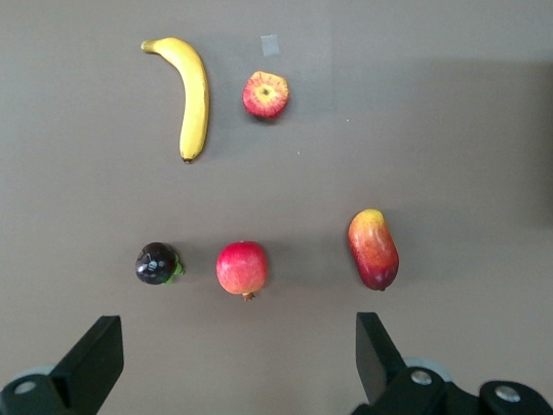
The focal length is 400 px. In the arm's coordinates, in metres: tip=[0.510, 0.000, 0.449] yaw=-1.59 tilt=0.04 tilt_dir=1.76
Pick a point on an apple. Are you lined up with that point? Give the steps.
Apple: pixel (265, 90)
Going straight down, the gripper lands at: (273, 184)
Gap right in the image ≈ -0.008 m
Gap up in the image ≈ 0.137 m
Image right, in the arm's axes = (cos(yaw), sin(yaw)) = (cos(-1.59), sin(-1.59)) = (-0.019, -1.000)
Image up, in the arm's axes = (-sin(yaw), cos(yaw)) = (1.000, -0.019)
Move = gap right * image right + gap up * image up = -0.008 * (-0.019, -1.000) + 0.137 * (1.000, -0.019) = (0.137, 0.005) m
New position = tip + move = (0.510, 0.000) + (0.137, 0.005) = (0.647, 0.005) m
Distance to move = sqrt(0.137^2 + 0.005^2) = 0.137 m
Lined up (within 0.02 m)? 0.137 >= 0.02, so no
